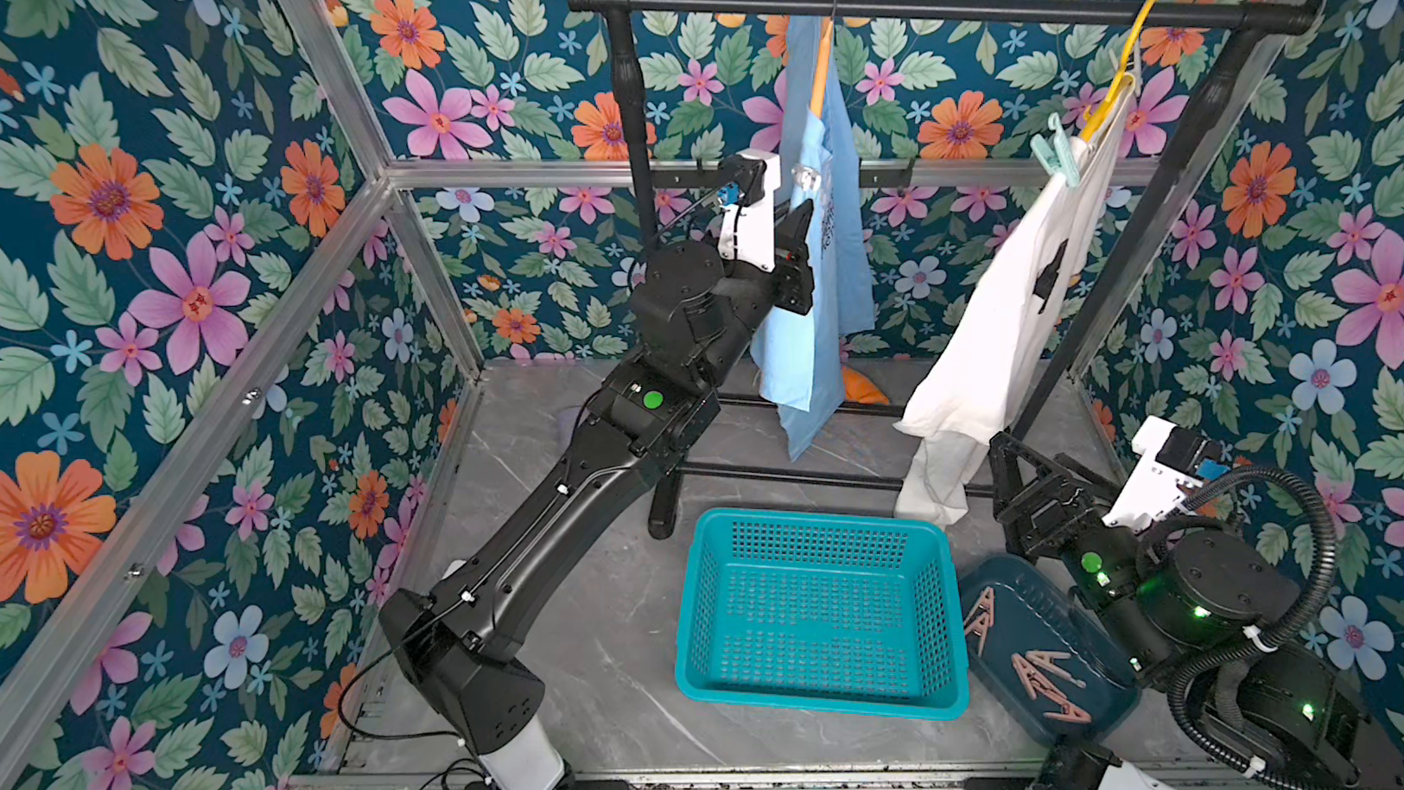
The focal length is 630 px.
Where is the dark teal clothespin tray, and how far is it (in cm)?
(1027, 633), 89.0 cm
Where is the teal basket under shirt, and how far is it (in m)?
(860, 622), 0.902 m
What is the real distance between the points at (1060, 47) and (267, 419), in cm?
110.1
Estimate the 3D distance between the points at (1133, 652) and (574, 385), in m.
0.98
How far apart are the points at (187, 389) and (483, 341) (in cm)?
59.5
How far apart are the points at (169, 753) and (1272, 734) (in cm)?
94.0
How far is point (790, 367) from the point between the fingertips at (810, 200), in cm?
16.6
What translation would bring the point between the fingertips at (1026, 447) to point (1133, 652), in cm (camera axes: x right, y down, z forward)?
1.9, 14.1, -12.9
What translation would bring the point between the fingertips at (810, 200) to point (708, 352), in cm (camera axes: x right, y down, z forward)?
-9.0, 15.2, -8.5
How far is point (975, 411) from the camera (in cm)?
72.6
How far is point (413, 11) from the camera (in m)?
0.79
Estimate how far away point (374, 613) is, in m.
0.96
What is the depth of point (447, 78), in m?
0.85
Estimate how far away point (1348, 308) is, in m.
0.72
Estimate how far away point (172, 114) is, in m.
0.63
